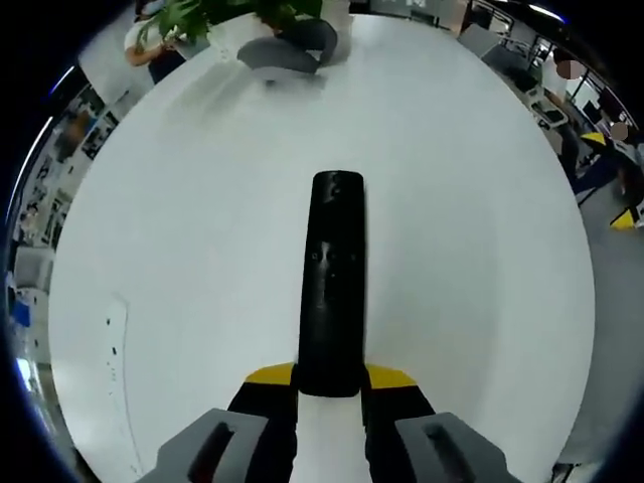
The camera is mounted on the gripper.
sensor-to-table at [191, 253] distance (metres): 0.15
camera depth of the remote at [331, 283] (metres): 0.12
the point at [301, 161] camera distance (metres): 0.17
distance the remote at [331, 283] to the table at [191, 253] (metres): 0.13
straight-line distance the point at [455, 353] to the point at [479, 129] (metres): 0.26
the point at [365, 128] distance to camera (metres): 0.18
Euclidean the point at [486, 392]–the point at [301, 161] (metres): 0.26
